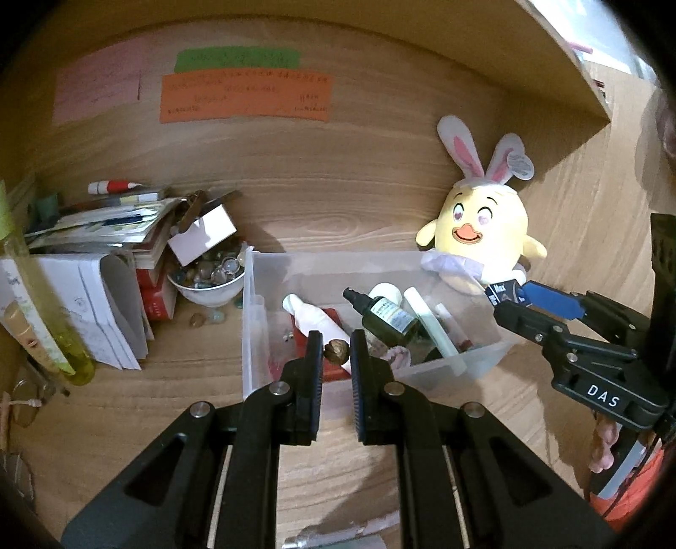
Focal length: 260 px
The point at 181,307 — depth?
278 mm
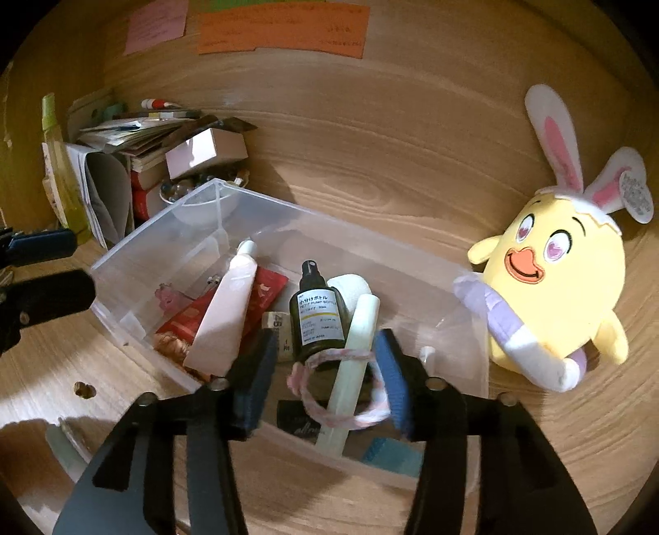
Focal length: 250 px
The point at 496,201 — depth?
232 mm
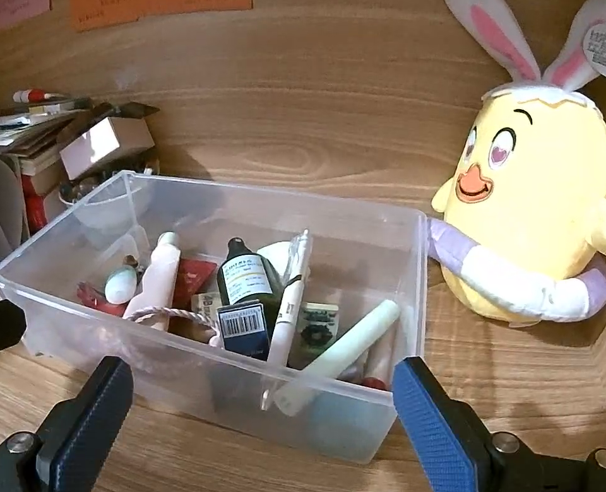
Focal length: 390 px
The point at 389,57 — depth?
313 mm
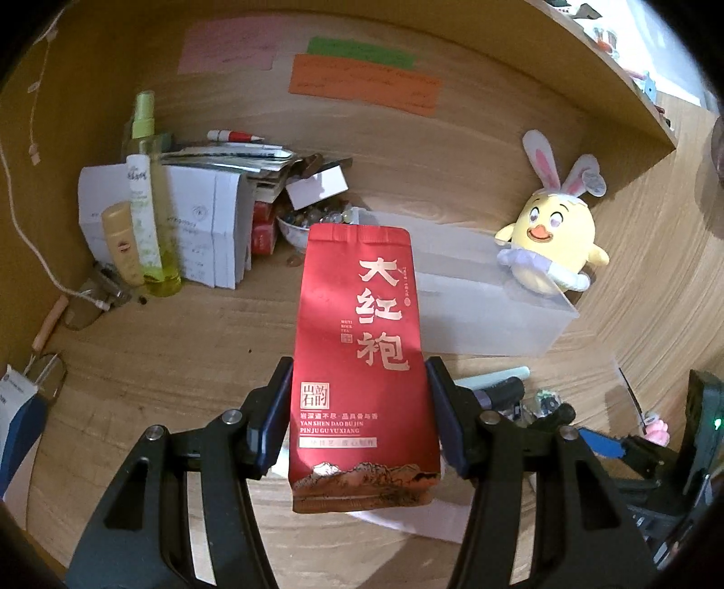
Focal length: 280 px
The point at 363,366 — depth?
104 mm
